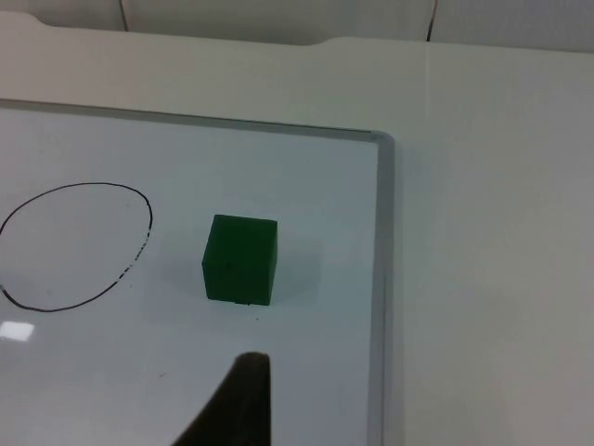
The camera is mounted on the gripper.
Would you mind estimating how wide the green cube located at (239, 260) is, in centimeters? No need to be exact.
5 cm.
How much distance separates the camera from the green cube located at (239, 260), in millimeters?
412 mm.
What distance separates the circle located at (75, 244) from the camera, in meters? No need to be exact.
0.48 m.
